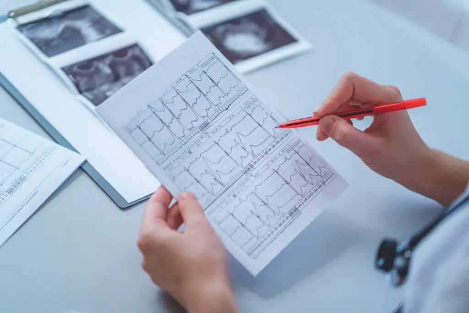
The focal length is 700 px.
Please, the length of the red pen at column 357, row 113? 14.1 cm
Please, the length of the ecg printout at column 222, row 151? 20.2 cm
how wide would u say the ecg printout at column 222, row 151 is 11.7 cm
